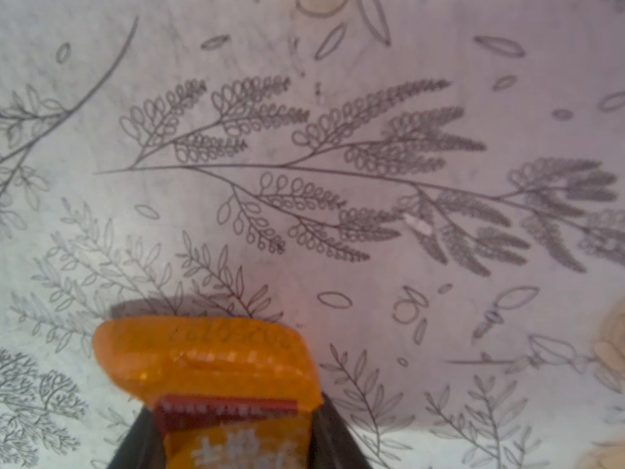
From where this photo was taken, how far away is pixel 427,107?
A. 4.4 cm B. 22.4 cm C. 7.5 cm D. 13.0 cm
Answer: C. 7.5 cm
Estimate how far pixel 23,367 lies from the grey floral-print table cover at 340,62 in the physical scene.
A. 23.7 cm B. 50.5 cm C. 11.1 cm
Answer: C. 11.1 cm
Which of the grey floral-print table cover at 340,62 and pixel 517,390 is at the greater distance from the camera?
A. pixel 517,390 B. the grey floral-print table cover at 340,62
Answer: A. pixel 517,390
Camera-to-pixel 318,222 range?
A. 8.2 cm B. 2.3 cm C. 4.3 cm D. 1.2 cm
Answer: A. 8.2 cm
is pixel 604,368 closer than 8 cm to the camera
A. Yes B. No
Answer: B. No
